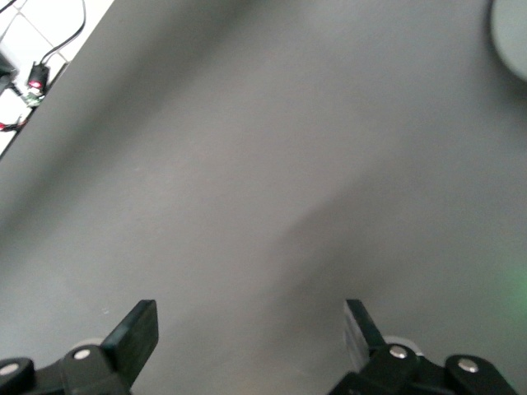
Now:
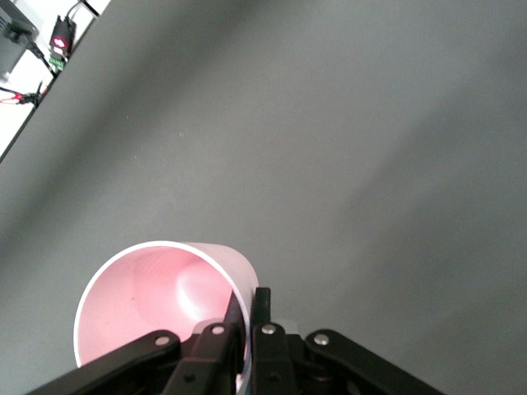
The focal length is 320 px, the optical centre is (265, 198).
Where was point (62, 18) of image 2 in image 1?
[38, 63]
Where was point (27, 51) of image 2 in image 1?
[7, 90]
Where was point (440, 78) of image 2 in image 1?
[352, 140]
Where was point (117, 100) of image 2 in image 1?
[84, 135]
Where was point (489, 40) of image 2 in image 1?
[394, 113]
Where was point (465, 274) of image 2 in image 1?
[370, 302]
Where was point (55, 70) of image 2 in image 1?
[32, 105]
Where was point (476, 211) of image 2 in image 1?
[380, 253]
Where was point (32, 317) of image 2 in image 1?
[17, 304]
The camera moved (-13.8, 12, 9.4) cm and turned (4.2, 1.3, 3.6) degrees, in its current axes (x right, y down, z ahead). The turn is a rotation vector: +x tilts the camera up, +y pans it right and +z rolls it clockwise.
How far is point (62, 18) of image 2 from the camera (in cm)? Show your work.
Same point in image 1: (38, 63)
Lens distortion: small
Corrected for the turn = (38, 63) rotated by (-4.2, -1.3, -3.6) degrees = (26, 102)
Disparity in y = 102 - 18 = 84 px
Pixels from centre = 102 - 198 = -96 px
Depth = (focal length * move down - pixels from centre * move ahead) / disparity = (320 * 12 - (-96) * 9.4) / 84 = (3840 - (-902.4)) / 84 = 4742.4 / 84 = 56.5 cm
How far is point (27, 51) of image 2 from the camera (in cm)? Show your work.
Same point in image 1: (7, 90)
Lens distortion: small
Corrected for the turn = (7, 90) rotated by (-4.2, -1.3, -3.6) degrees = (-5, 130)
Disparity in y = 130 - 51 = 79 px
Pixels from centre = 130 - 198 = -68 px
Depth = (focal length * move down - pixels from centre * move ahead) / disparity = (320 * 12 - (-68) * 9.4) / 79 = (3840 - (-639.2)) / 79 = 4479.2 / 79 = 56.7 cm
